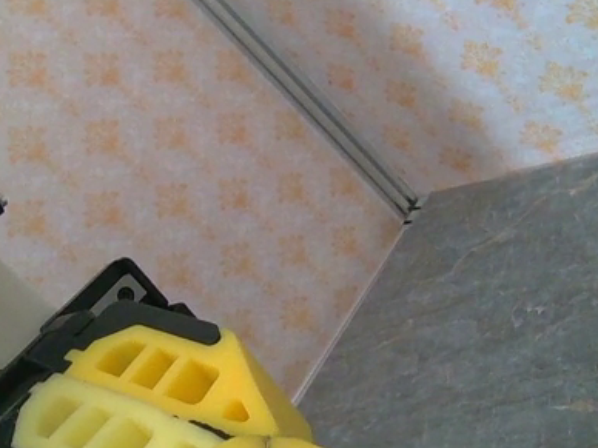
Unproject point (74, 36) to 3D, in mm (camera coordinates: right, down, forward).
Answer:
(-292, -245, 777)

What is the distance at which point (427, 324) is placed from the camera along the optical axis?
69.7 cm

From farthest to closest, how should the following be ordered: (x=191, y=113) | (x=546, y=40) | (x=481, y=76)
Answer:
(x=191, y=113), (x=481, y=76), (x=546, y=40)

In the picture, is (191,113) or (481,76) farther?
(191,113)

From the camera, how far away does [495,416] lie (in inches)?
20.88

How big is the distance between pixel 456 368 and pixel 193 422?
0.538 m

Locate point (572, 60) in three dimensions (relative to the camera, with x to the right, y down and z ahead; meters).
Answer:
(0.280, -0.168, 0.632)

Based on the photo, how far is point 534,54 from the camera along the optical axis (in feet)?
2.141

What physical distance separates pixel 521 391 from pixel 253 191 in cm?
48.0

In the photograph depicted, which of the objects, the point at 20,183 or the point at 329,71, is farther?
the point at 329,71

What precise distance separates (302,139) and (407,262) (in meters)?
0.252

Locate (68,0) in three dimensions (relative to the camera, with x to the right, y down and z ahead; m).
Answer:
(-0.300, -0.291, 0.776)

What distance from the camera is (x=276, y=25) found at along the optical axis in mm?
855

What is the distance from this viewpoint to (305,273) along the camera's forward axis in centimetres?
91.1

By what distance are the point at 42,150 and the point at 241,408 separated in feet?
2.337

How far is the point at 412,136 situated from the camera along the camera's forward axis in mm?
878

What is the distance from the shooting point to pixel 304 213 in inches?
36.19

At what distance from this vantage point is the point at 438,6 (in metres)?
0.675

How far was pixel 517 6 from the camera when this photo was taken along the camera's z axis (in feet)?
2.036

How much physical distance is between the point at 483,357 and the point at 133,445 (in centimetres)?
53.1

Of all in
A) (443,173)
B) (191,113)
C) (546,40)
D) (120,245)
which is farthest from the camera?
(443,173)

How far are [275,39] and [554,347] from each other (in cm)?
57.3

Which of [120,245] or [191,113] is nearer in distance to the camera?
[120,245]
